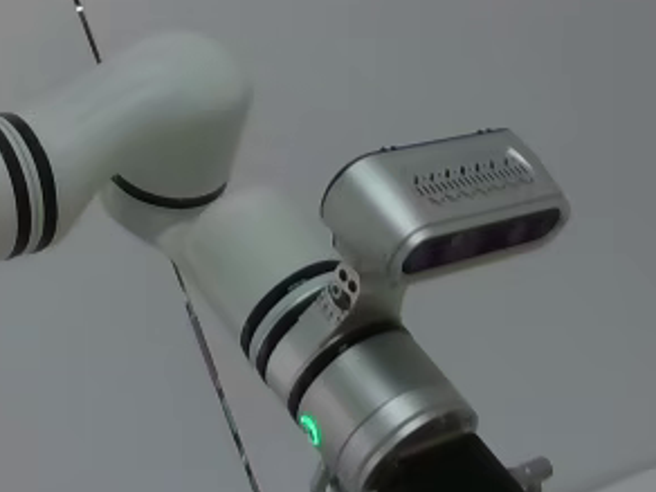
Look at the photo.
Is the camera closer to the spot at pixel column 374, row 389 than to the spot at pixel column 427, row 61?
yes
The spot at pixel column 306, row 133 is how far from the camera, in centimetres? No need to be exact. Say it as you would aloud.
ninety-one centimetres
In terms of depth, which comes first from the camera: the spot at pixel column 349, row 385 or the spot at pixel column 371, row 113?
the spot at pixel column 349, row 385
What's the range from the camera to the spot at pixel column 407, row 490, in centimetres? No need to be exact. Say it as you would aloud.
fifty centimetres
